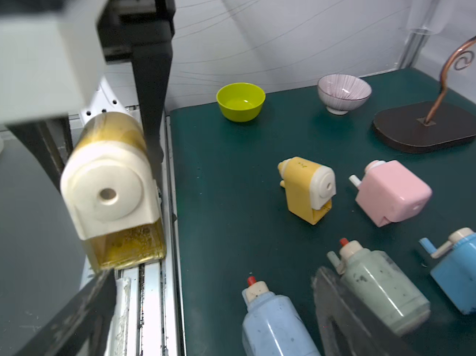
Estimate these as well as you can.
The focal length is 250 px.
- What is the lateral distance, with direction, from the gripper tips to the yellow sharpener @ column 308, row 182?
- 13.5 cm to the right
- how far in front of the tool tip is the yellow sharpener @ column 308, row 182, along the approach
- 23.0 cm
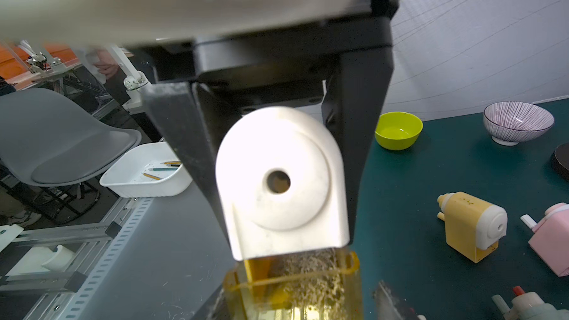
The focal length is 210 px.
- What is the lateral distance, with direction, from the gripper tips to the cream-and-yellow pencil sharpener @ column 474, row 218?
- 23.5 cm to the right
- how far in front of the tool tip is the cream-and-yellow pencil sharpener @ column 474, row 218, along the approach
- 17.6 cm
